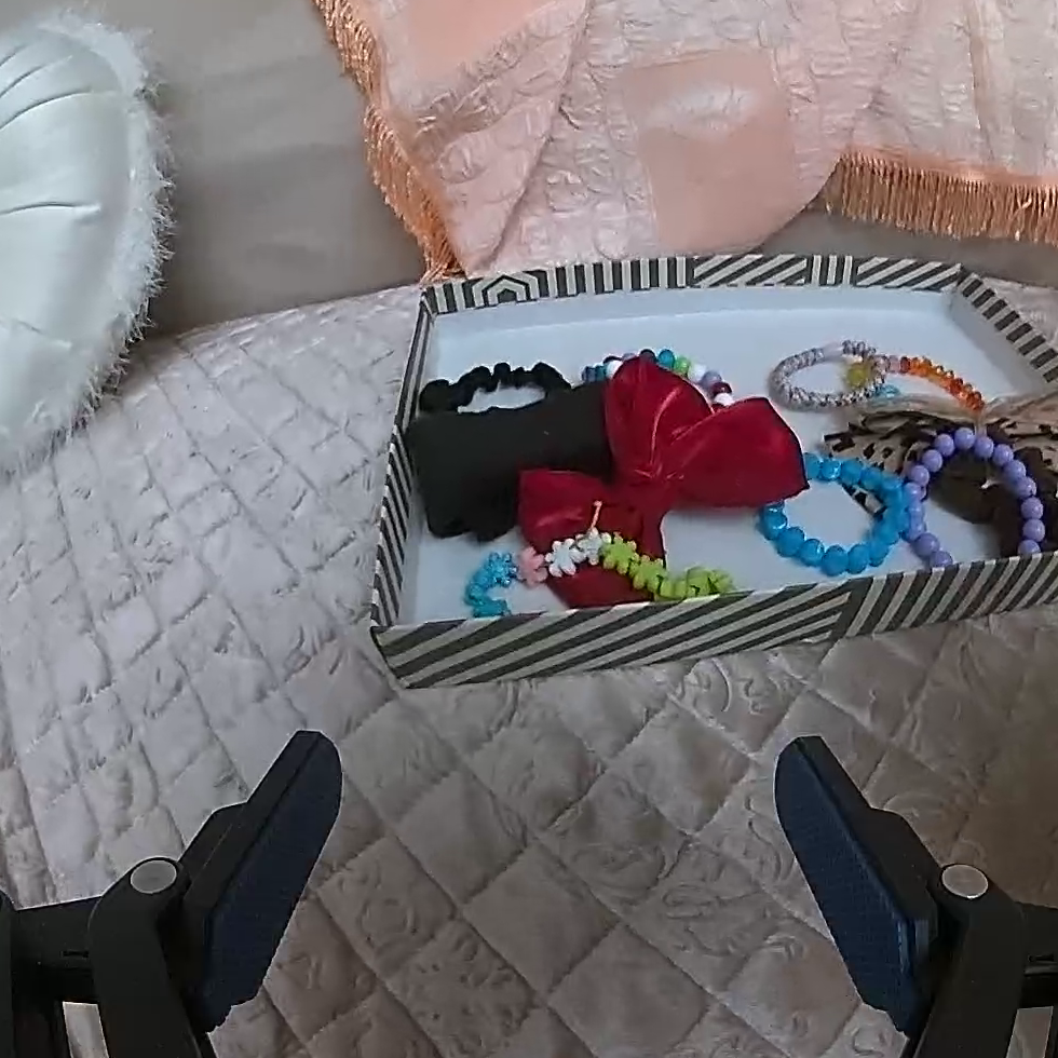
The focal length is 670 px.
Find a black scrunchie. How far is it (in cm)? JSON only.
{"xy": [466, 456], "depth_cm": 23.4}
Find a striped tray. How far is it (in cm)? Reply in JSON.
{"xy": [563, 640], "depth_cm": 19.7}
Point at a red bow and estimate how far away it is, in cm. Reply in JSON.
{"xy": [682, 450], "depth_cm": 23.5}
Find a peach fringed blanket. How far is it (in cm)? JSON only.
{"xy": [593, 66], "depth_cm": 32.9}
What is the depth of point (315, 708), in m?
0.216
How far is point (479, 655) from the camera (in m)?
0.201
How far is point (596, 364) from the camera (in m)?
0.322
